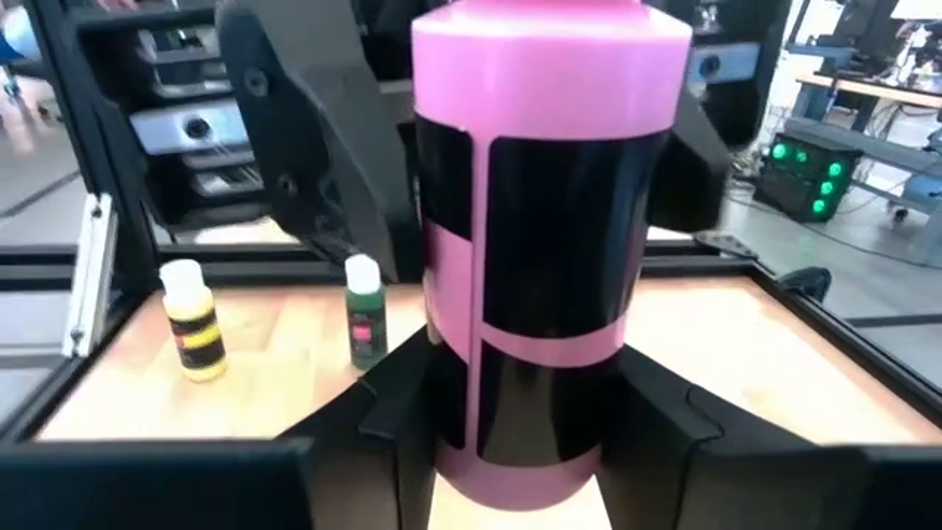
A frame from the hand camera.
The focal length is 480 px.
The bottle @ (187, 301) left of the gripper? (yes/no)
Yes
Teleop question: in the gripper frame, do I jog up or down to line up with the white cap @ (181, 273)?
Down
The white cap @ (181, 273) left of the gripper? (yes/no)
Yes
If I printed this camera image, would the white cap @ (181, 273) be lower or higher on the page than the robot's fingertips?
Higher
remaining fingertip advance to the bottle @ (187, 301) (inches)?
9.3 in
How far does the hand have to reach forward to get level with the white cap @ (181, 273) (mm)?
242 mm
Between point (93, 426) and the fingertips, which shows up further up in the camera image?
The fingertips
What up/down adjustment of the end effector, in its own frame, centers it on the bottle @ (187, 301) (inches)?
4.0 in down
